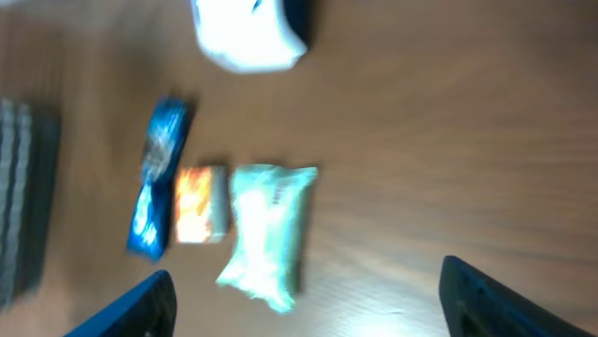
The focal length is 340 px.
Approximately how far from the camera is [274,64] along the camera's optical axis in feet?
1.111

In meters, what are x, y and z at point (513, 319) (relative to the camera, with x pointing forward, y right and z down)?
(0.064, 0.041, 0.029)

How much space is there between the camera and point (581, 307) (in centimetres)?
20.7

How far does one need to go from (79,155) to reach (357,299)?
19.62 inches

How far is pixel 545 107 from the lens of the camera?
22.1 cm

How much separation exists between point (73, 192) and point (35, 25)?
0.372 metres

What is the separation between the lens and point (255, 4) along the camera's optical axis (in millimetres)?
273

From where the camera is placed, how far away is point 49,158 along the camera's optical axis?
56.9 cm

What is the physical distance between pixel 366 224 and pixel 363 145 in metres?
0.067

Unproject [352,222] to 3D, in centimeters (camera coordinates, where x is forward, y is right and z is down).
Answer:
(28.9, 4.6, 4.6)

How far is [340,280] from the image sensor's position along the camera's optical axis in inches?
11.56

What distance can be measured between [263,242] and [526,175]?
20.8 centimetres

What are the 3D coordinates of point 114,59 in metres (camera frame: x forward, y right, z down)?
(0.503, -0.277, -0.162)

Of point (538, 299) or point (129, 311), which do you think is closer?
point (129, 311)

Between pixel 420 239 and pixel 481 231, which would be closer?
pixel 481 231

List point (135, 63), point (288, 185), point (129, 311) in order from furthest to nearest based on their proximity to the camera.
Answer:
point (135, 63) > point (288, 185) > point (129, 311)

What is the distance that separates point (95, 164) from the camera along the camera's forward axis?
0.517 metres

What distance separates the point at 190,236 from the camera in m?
0.356

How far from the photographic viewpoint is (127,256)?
1.518ft

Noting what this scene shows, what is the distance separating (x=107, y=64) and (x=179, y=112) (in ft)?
0.734

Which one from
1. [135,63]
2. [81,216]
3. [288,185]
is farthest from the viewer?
[81,216]

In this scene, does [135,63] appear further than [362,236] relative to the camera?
Yes
